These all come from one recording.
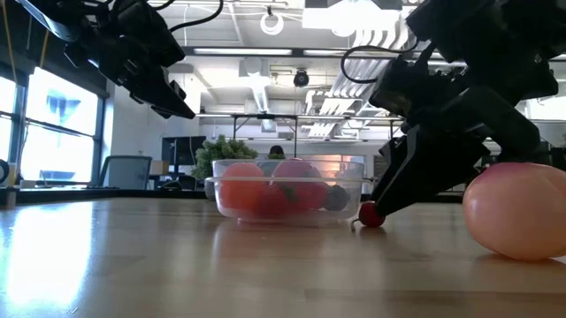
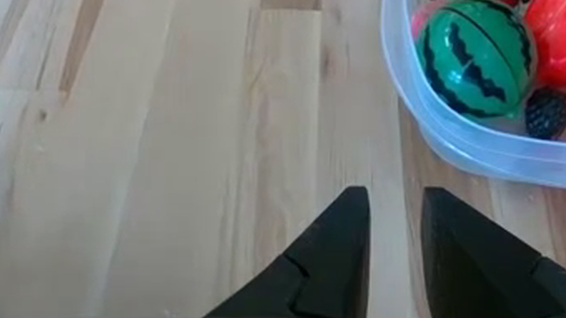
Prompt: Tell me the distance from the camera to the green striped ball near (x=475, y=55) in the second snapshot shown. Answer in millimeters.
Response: About 227mm from the camera.

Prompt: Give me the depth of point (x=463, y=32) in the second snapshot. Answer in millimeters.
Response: Around 229mm.

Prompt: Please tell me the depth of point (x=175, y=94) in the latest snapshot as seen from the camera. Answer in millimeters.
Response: About 302mm from the camera.

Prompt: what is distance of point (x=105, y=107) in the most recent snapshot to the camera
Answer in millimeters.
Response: The camera is 299mm from point (x=105, y=107) in the most recent snapshot.

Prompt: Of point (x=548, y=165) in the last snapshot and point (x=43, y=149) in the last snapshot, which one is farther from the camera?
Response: Point (x=43, y=149) in the last snapshot is deeper.

